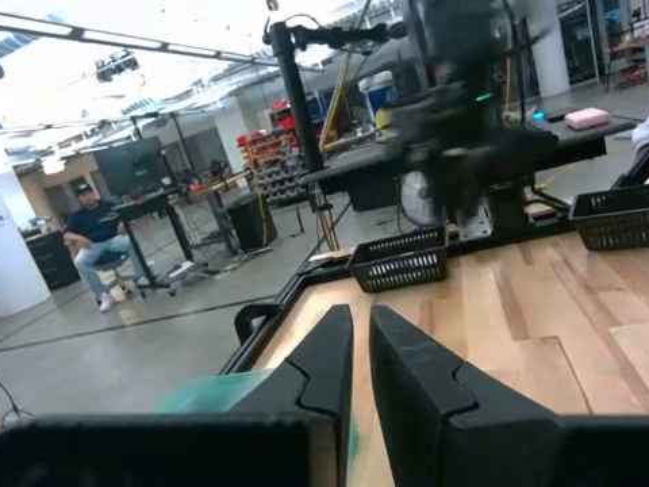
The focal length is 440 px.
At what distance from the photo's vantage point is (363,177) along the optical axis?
1118 mm

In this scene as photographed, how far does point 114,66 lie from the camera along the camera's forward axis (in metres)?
4.794

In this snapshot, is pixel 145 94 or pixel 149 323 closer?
pixel 149 323

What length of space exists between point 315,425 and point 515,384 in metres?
0.401

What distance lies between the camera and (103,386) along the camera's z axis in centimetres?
267.8

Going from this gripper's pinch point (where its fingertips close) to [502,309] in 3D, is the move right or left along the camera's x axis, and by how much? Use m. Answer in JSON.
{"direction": "right", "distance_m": 0.197}

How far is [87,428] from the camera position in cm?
3.4

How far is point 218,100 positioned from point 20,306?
3.139m

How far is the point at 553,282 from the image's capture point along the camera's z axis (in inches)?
20.92

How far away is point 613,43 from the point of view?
14.052 feet

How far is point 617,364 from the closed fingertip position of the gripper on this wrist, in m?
0.359

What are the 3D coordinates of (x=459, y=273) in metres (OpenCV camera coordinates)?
(0.195, 0.044, 0.637)

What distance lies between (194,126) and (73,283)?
8.038ft

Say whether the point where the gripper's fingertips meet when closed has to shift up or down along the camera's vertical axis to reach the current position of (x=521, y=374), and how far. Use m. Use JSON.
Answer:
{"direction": "down", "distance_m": 0.098}

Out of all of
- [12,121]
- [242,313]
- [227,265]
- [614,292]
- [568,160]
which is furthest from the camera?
[12,121]

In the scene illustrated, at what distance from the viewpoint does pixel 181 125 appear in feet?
16.177

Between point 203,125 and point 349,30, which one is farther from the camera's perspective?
point 203,125

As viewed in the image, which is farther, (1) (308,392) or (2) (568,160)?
(2) (568,160)

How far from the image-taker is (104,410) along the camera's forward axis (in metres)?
2.390

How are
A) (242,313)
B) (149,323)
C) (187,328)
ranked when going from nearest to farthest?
(242,313)
(187,328)
(149,323)

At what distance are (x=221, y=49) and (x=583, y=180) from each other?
14.973 feet

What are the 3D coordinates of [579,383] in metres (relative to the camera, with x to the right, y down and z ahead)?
(0.210, 0.115, 0.358)

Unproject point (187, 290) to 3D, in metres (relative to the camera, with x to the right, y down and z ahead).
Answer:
(-1.275, 0.433, 4.045)

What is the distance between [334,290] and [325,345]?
650mm

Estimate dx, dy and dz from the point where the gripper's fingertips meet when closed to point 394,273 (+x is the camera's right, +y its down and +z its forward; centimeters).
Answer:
(9.3, 2.5, 53.5)

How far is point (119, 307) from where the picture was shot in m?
4.170

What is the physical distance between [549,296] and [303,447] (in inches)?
21.12
